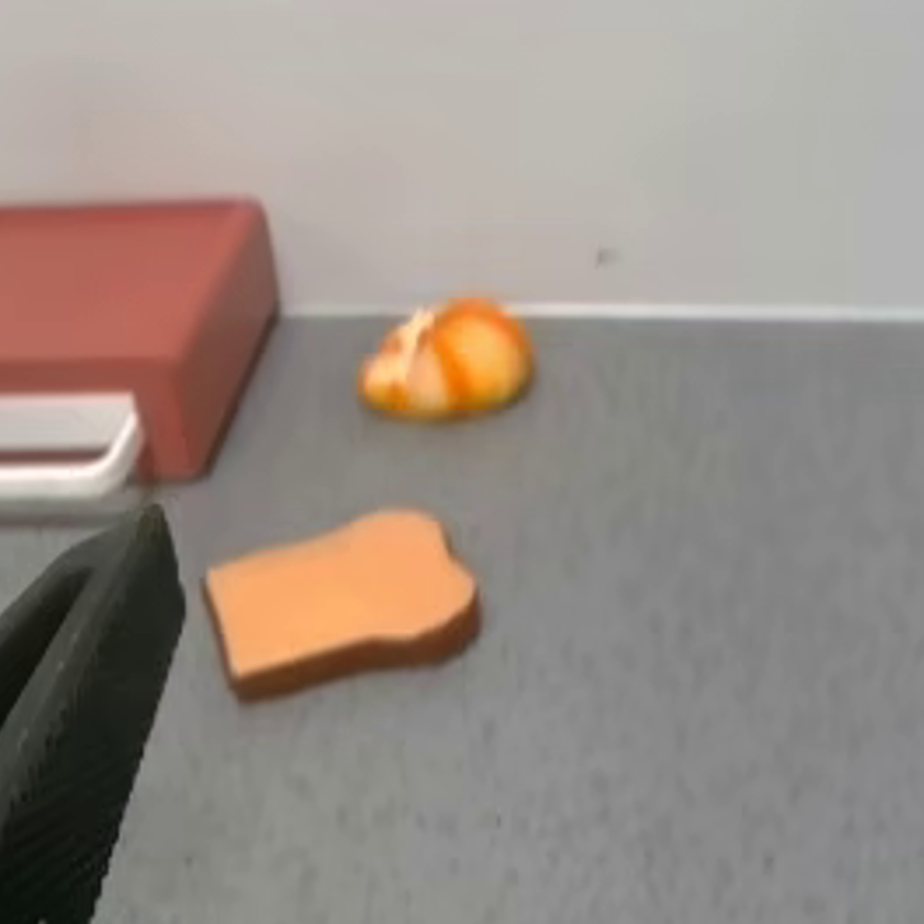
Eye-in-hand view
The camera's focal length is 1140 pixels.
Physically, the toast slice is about one hundred sixteen millimetres in length.
